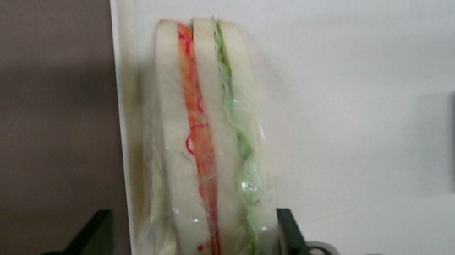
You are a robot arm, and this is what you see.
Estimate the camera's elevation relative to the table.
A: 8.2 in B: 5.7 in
A
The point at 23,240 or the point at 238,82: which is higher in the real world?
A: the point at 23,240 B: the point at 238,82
B
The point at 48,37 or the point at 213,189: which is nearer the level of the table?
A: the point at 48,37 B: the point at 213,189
A
